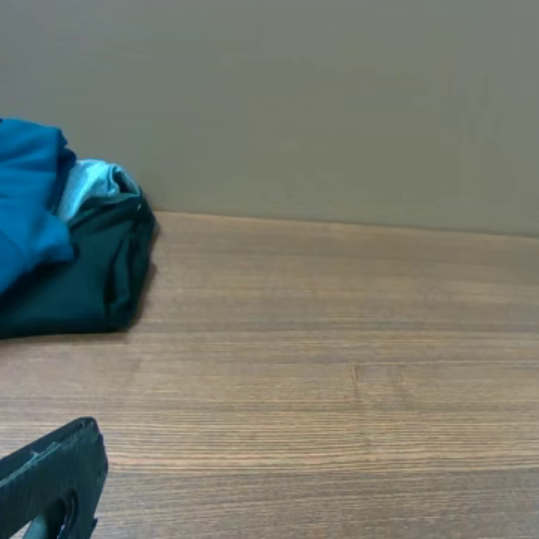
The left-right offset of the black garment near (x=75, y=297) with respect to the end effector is 202 millimetres to the left.
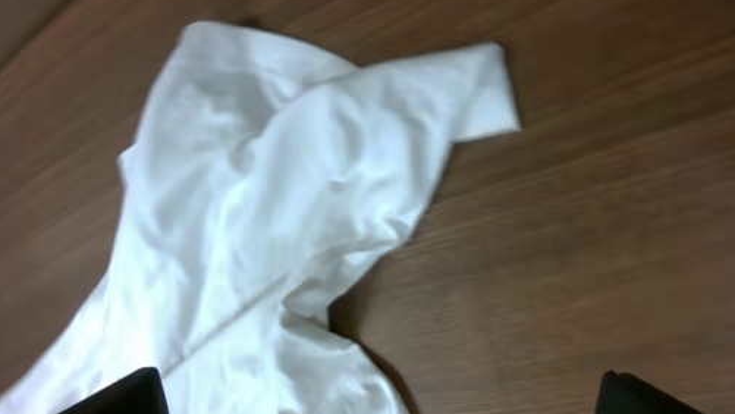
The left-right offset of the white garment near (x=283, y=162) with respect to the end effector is 67 millimetres to the left.
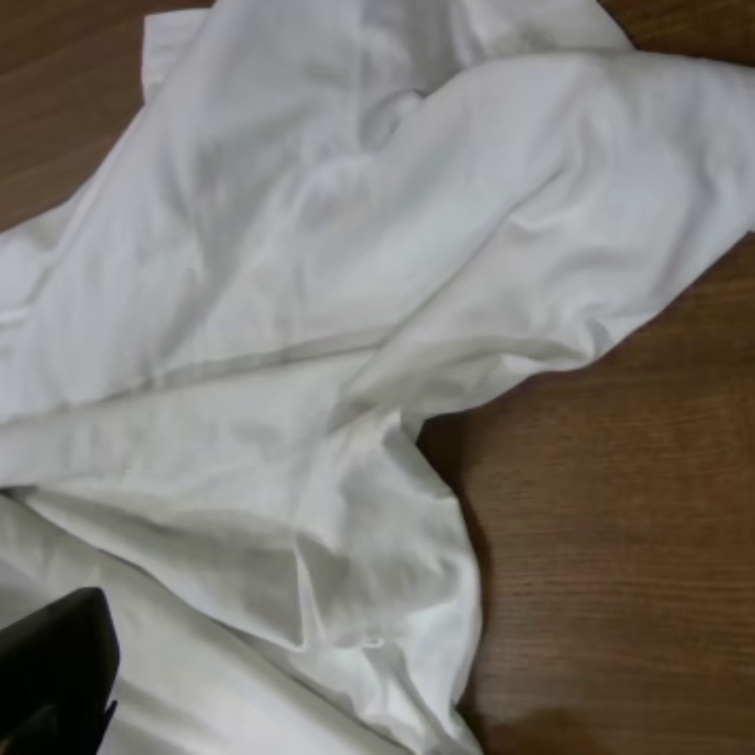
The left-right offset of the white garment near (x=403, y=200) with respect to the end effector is 20 millimetres to the left.
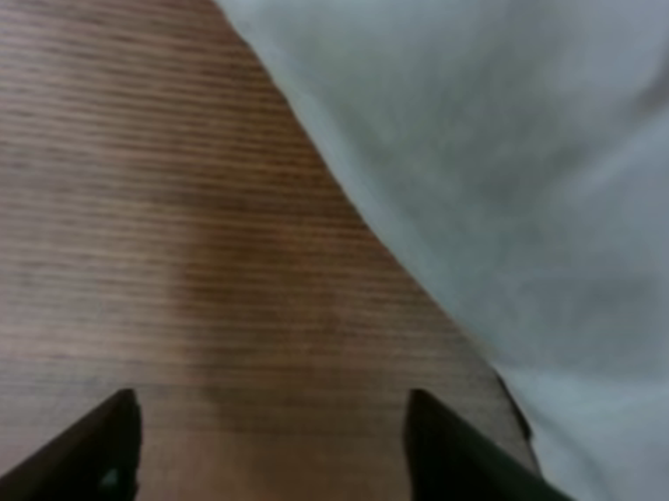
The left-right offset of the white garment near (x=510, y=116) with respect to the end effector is 54 millimetres to the right.
